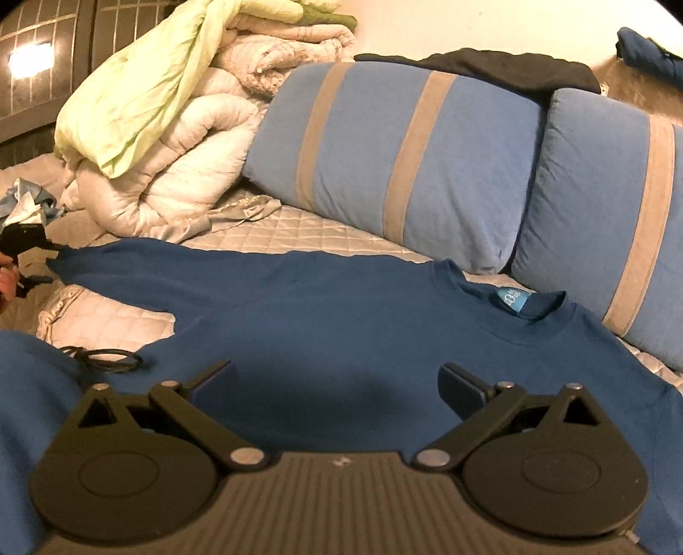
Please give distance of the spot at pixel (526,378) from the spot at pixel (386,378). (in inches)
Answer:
~6 inches
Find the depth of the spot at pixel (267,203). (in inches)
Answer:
~26 inches
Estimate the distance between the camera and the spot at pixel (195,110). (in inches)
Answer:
~20 inches
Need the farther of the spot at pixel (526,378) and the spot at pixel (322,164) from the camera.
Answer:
The spot at pixel (322,164)
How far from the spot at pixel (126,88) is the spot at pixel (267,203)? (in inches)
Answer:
~15 inches
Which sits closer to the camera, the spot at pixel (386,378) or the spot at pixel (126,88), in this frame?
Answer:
The spot at pixel (386,378)
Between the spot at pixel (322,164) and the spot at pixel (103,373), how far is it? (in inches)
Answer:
~19 inches
